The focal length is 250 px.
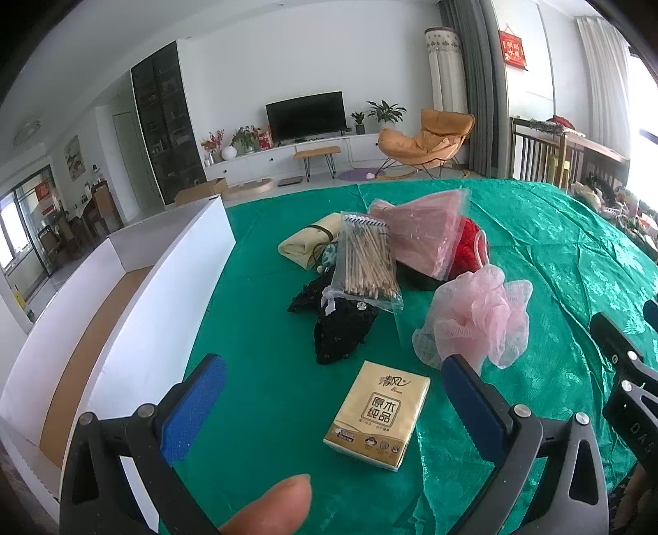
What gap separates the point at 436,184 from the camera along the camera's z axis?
0.58 metres

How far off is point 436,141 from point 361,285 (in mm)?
2018

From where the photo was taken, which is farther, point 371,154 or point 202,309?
point 371,154

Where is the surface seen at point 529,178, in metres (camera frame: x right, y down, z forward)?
(1.842, -0.977, 1.699)

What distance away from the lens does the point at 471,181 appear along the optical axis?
1.938 feet

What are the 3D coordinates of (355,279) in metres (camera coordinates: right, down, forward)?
(0.024, -0.003, 0.263)

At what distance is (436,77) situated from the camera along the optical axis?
74.75 inches

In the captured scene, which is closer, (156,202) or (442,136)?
(442,136)

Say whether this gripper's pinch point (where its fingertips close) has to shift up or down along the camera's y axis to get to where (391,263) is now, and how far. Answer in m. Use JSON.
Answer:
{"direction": "up", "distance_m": 0.056}

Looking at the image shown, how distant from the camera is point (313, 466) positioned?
155 mm

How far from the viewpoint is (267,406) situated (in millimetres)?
203

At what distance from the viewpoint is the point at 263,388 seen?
0.716 feet

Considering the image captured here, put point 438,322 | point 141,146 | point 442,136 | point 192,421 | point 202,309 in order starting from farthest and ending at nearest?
point 141,146 → point 442,136 → point 202,309 → point 438,322 → point 192,421

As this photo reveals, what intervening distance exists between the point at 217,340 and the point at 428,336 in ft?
0.76

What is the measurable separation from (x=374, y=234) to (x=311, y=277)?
10.4cm

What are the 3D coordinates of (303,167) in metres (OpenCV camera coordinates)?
(-0.334, -1.313, 2.685)

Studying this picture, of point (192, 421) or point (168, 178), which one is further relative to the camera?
point (168, 178)

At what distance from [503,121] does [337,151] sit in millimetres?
1775

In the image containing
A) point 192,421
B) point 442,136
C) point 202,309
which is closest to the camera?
point 192,421

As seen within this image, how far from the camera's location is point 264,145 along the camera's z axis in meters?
2.61

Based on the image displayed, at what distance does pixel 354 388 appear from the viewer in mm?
183

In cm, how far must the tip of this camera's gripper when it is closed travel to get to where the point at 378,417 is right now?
7.5

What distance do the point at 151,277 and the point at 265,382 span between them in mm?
158

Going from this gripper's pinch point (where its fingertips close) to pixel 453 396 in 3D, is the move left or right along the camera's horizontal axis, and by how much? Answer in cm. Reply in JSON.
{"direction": "right", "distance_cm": 5.2}

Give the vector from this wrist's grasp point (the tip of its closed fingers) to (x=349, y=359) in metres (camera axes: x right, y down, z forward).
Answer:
(0.016, 0.038, 0.103)

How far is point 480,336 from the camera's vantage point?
0.543ft

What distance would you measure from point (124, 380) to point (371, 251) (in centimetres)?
28.2
